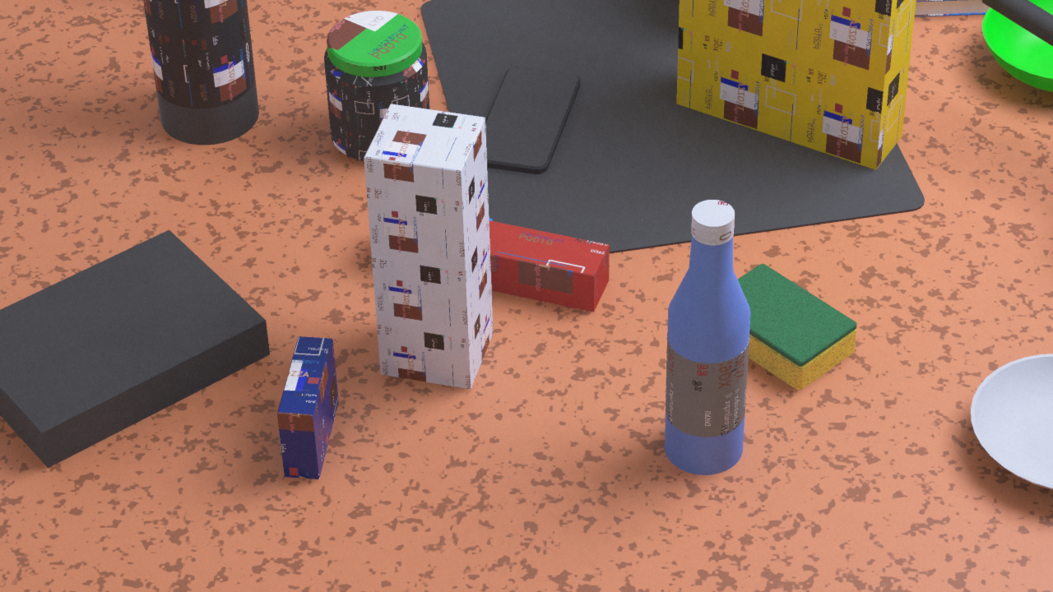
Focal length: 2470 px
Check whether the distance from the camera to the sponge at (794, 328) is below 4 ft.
No.
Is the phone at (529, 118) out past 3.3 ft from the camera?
Yes.
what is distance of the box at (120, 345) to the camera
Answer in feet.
6.3
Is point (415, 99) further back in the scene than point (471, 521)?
Yes.
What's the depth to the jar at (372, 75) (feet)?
6.9
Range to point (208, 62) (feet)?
7.0
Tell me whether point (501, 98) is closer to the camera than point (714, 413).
No.
